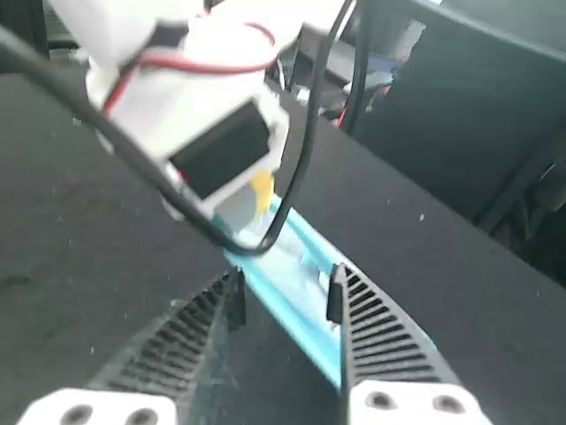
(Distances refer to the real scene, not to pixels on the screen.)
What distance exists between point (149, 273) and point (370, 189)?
261mm

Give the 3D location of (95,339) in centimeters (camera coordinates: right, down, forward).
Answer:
(-12.4, 8.9, 27.4)

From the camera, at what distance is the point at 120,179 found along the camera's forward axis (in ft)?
1.304

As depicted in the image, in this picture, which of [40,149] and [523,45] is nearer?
[40,149]

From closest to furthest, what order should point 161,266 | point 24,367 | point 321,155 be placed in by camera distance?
point 24,367 < point 161,266 < point 321,155

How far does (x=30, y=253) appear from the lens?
317 mm

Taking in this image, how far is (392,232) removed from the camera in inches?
16.09

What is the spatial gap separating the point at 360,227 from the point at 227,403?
0.705 ft

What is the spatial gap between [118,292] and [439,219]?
32.7 cm

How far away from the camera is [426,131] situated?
700mm

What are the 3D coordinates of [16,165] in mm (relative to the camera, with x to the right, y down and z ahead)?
(-252, -42, 390)

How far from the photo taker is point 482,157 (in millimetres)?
660

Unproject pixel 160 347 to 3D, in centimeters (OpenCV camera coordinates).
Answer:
(-2.7, 3.2, 9.2)

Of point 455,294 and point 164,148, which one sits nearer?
point 164,148

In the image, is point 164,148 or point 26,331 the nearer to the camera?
point 164,148

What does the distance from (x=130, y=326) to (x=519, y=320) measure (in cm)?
32.3

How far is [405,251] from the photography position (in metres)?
0.392

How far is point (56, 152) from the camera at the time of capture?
16.22 inches

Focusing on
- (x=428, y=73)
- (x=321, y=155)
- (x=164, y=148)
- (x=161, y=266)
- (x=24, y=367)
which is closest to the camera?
(x=164, y=148)

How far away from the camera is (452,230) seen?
0.427 meters

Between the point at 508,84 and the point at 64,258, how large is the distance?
60.7cm

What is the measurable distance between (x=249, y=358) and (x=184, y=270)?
0.298 feet

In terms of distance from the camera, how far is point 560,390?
0.309m
